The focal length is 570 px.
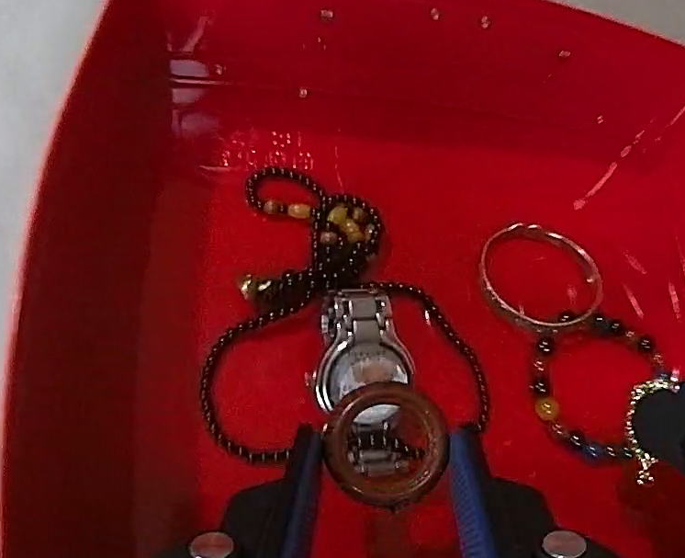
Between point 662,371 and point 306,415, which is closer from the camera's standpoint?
point 306,415

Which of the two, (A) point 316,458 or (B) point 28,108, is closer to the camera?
(A) point 316,458

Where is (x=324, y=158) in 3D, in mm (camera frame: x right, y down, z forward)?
(-7, -47, 216)

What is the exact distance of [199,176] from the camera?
0.20 m

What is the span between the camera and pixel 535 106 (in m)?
0.23

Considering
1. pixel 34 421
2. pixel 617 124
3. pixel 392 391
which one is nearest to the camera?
pixel 34 421

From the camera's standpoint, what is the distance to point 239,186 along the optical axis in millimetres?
204

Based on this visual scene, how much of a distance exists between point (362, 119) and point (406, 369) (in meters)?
0.11

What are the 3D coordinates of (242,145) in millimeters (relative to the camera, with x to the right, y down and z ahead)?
(-39, -51, 212)

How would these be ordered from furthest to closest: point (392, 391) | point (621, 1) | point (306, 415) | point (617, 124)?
1. point (621, 1)
2. point (617, 124)
3. point (306, 415)
4. point (392, 391)

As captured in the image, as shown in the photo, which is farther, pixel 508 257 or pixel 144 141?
pixel 508 257

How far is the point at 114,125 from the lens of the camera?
158mm

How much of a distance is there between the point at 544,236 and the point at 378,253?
7.1cm

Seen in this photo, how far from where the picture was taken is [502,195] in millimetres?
225

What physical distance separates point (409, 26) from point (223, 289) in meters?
0.12

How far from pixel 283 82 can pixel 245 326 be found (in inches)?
4.10

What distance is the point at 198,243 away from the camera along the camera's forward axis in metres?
0.19

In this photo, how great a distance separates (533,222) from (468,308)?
53mm

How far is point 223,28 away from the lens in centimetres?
19.4

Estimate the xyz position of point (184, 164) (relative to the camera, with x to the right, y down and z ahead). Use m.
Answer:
(-0.060, -0.043, 0.203)

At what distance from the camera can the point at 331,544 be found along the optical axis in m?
0.15

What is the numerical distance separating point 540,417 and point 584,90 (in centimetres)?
14.6

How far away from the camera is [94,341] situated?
0.15m
